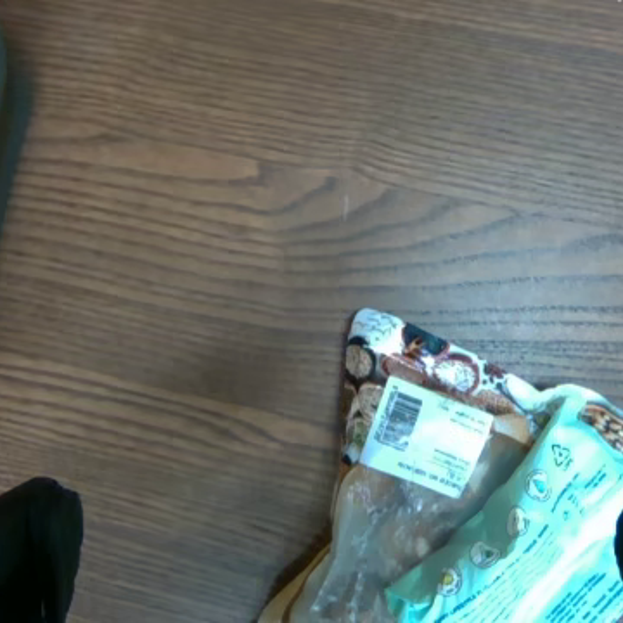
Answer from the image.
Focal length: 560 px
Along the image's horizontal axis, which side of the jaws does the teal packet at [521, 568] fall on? right
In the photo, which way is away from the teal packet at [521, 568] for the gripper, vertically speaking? up
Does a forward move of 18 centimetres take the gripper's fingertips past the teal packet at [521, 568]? yes
